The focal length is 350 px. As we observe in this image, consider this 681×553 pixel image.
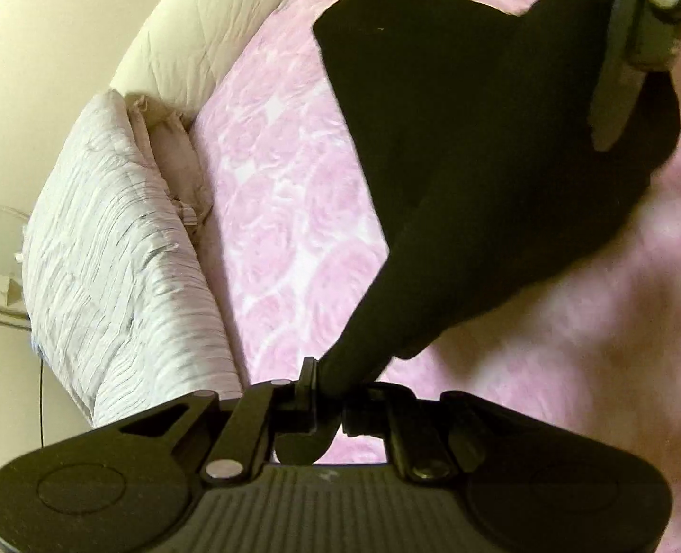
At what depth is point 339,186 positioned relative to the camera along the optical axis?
15.75 inches

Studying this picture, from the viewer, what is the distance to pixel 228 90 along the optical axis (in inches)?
28.85

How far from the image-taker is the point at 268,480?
6.0 centimetres

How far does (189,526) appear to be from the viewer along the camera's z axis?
0.044 metres

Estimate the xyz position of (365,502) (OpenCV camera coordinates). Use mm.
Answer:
(5, 40, 54)

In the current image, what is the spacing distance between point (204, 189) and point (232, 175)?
0.366ft

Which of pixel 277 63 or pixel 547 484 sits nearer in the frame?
pixel 547 484

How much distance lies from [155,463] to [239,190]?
1.815 feet

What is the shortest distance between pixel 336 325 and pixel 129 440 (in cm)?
29.9

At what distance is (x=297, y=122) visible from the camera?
490mm

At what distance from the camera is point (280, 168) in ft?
1.613

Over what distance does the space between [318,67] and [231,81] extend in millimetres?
363

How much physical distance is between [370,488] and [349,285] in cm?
30.2

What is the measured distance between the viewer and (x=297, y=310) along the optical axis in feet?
1.326

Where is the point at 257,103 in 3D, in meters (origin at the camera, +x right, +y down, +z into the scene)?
(-0.154, -0.326, 0.598)

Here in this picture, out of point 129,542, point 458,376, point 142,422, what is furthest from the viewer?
point 458,376

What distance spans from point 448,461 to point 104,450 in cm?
7.5

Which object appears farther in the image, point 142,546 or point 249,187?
point 249,187

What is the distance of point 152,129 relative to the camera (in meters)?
0.781

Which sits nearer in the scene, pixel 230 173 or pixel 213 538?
pixel 213 538

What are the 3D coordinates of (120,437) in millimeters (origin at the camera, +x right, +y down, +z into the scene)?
(-51, 37, 64)

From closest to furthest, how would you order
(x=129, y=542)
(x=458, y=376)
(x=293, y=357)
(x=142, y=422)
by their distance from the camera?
(x=129, y=542) → (x=142, y=422) → (x=458, y=376) → (x=293, y=357)

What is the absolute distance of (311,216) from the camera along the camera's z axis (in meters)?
0.423
